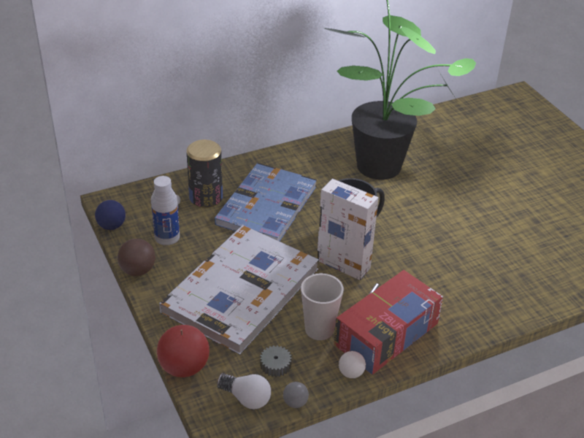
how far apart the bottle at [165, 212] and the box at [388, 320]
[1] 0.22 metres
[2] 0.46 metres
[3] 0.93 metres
2
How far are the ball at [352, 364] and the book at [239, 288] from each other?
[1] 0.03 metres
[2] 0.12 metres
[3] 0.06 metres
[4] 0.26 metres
4
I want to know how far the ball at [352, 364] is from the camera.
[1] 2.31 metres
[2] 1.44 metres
2
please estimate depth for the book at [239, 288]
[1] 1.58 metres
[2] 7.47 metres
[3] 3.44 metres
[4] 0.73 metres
1
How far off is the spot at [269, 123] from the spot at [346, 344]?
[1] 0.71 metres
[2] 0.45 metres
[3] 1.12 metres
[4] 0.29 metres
1
